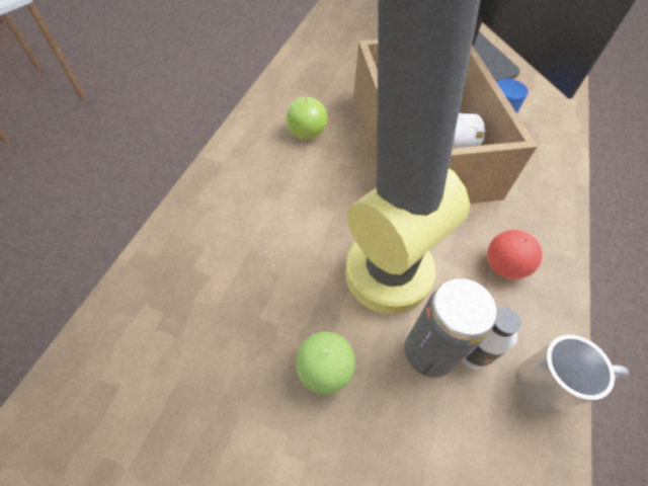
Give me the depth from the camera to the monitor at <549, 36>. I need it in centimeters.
About 67.3 cm.

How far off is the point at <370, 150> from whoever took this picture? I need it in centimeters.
About 71.6 cm.

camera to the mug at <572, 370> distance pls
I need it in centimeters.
About 48.5 cm.

